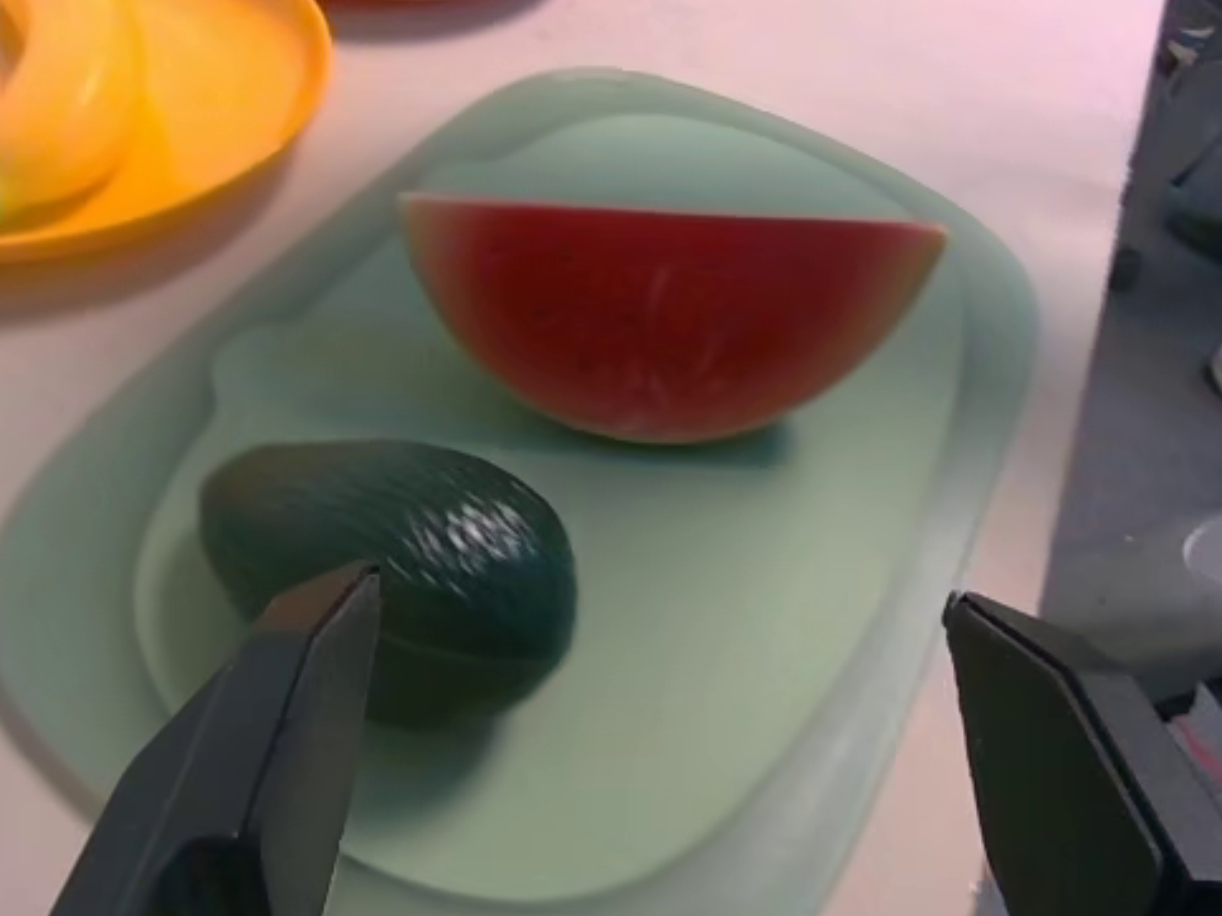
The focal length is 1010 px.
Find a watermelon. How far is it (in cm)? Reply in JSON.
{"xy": [651, 327], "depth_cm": 23.1}
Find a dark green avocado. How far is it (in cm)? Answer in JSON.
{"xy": [466, 545], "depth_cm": 19.0}
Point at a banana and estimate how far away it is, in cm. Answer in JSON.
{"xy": [67, 107], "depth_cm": 30.7}
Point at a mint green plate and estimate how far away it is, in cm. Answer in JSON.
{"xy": [623, 854], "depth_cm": 22.2}
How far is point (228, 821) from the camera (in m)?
0.080
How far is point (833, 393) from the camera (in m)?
0.310
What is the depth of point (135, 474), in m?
0.265
